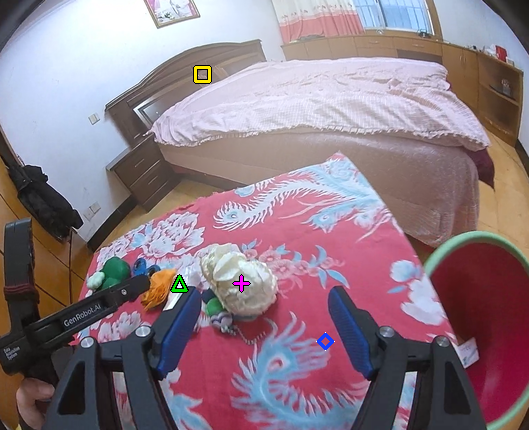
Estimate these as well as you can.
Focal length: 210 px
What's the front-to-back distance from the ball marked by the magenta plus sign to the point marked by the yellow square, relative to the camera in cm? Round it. 166 cm
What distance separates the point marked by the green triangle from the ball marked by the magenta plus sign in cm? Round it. 9 cm
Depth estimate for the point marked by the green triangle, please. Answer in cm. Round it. 20 cm
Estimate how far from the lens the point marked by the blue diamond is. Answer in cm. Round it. 15 cm
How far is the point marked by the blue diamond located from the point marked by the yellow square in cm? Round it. 240 cm
